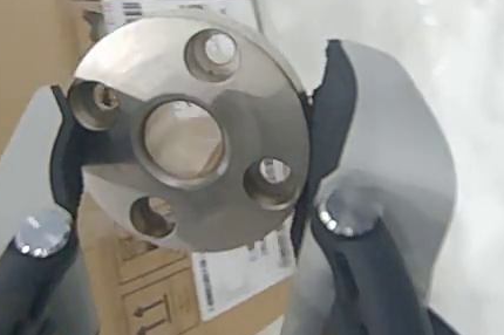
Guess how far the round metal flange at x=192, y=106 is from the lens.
118mm
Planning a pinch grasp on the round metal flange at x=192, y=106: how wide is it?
44mm
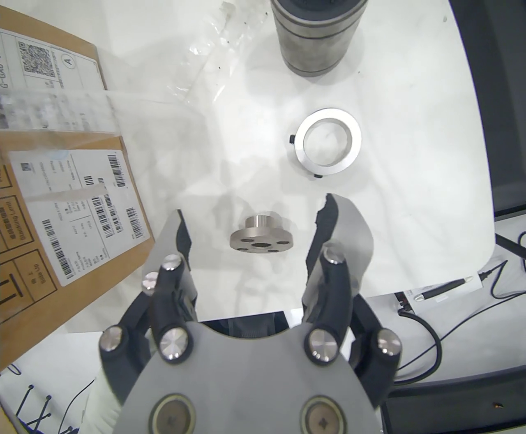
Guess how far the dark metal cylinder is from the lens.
90mm
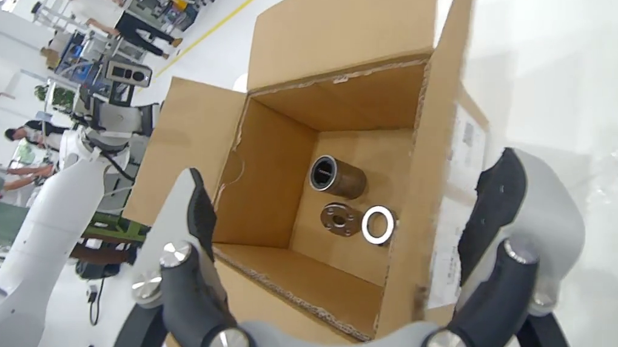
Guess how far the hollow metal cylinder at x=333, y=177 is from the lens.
388mm
